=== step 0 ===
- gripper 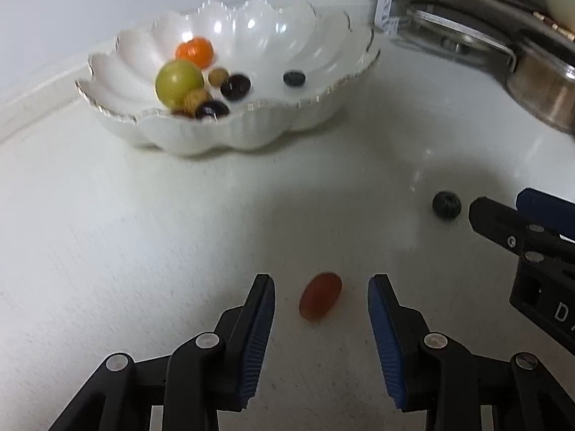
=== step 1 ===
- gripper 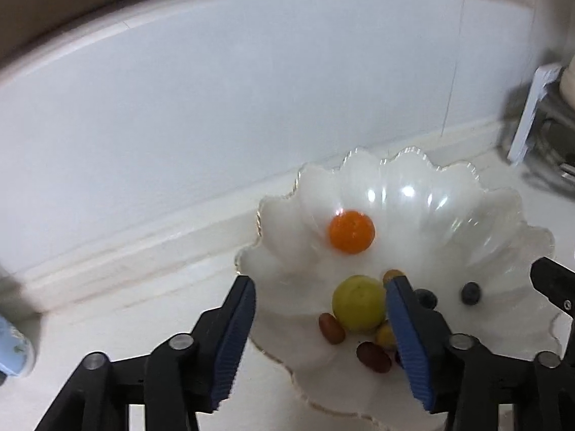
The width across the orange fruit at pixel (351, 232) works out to 4.7 centimetres.
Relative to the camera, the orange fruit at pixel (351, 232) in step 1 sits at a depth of 30.2 centimetres.
